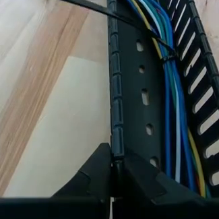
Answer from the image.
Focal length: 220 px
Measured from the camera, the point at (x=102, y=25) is 20 cm away.
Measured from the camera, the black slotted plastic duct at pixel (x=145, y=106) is 15 cm away.
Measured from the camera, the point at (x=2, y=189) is 12 cm away.
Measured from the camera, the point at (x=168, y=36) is 17 cm away.
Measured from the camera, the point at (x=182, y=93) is 16 cm away.
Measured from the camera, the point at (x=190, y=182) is 13 cm away.
